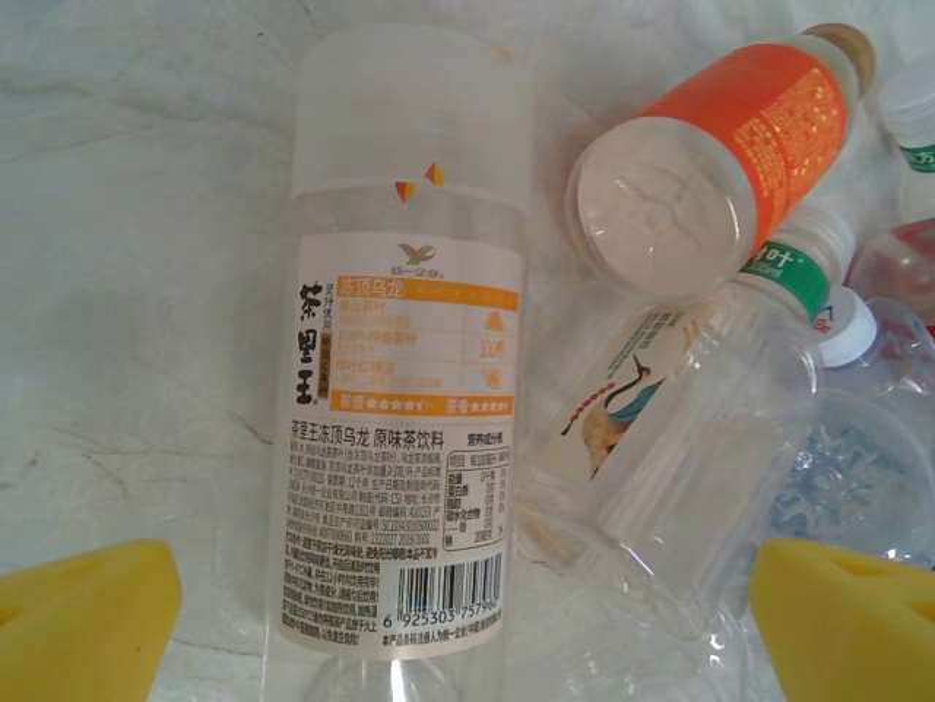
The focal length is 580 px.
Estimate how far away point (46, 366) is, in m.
0.127
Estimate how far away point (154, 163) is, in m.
0.137
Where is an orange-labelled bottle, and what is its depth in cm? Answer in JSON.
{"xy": [731, 139], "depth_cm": 15.1}
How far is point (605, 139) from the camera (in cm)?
16.7
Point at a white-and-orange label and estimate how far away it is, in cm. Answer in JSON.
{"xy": [398, 439], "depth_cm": 11.1}
